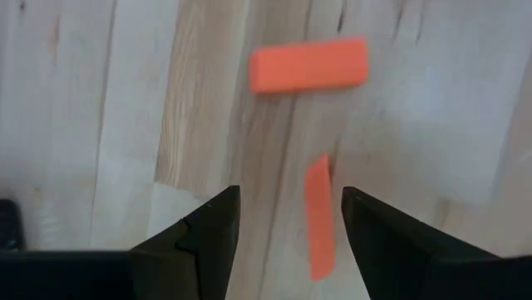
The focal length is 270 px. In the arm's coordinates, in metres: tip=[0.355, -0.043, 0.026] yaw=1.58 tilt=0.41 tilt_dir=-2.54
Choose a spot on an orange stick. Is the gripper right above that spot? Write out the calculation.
Orange stick: pixel (320, 220)
Where the gripper would land: (301, 183)
Offset right in the picture ≈ 0.010 m
Offset up in the picture ≈ -0.019 m
Picture right, in the arm's axes = (cos(yaw), sin(yaw)) = (cos(1.58), sin(1.58)) = (-0.009, 1.000)
Picture up, in the arm's axes = (-sin(yaw), cos(yaw)) = (-1.000, -0.009)
Move = offset right · picture right + offset up · picture up = 0.010 · (-0.009, 1.000) + (-0.019) · (-1.000, -0.009) = (0.019, 0.010) m
New position = tip + move = (0.355, -0.043) + (0.019, 0.010) = (0.374, -0.033) m
Length of the move = √(0.019² + 0.010²) = 0.021 m
Lined up (within 0.02 m)? 0.021 ≥ 0.02, so no
